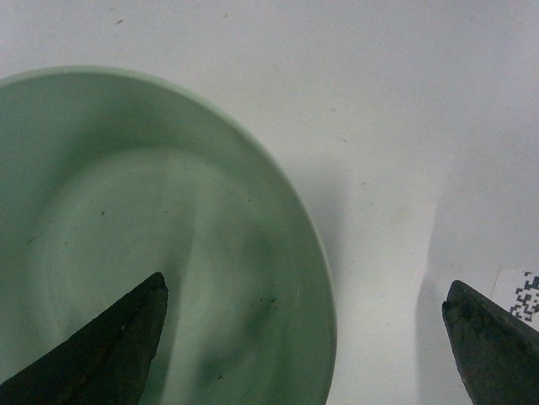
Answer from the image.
Operator: Could you tell me how far to the left or right the green bowl near (130, 181) is from the fingers? Tell me briefly.
Robot: Probably 6.1 centimeters to the left.
Operator: In the camera's picture, would you move the gripper up or down to point at the green bowl near (130, 181)? Tell me briefly.
Robot: Up in the wrist-cam view.
Operator: Approach-axis distance from fingertips to the green bowl near (130, 181), please. Tell me briefly.
Robot: The green bowl near (130, 181): 3.1 centimeters.
